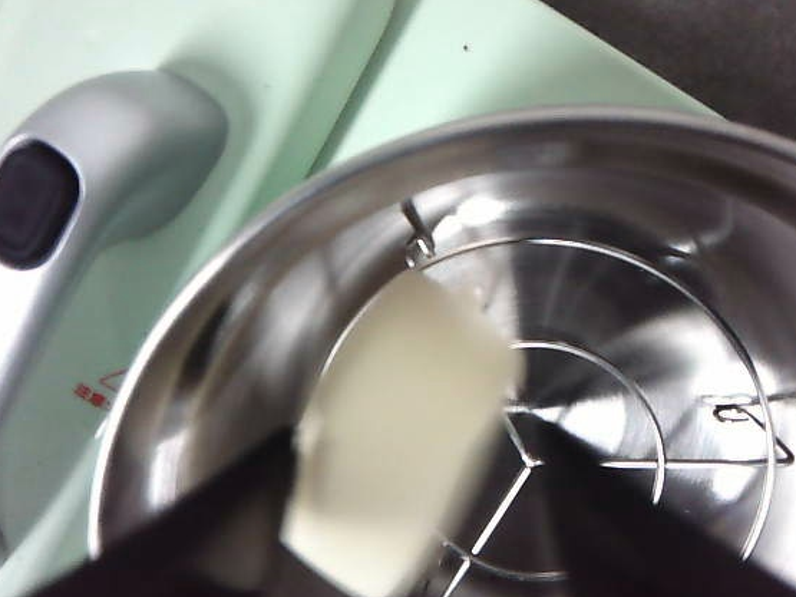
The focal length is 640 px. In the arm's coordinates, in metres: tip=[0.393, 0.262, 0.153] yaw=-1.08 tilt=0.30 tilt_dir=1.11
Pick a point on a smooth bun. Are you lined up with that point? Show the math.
Smooth bun: at (398, 439)
Where the gripper would land: (421, 447)
Offset right in the picture ~ -0.003 m
Offset up in the picture ~ 0.006 m
Picture right, in the arm's axes = (cos(yaw), sin(yaw)) = (cos(-1.08), sin(-1.08)) = (0.471, -0.882)
Picture up, in the arm's axes = (-sin(yaw), cos(yaw)) = (0.882, 0.471)
Move = offset right * picture right + offset up * picture up = -0.003 * (0.471, -0.882) + 0.006 * (0.882, 0.471) = (0.004, 0.005) m
Target = tip + move = (0.393, 0.262) + (0.004, 0.005) = (0.397, 0.267) m
Distance to move = sqrt(0.004**2 + 0.005**2) = 0.006 m
Lined up (within 0.02 m)? 0.006 < 0.02, so yes
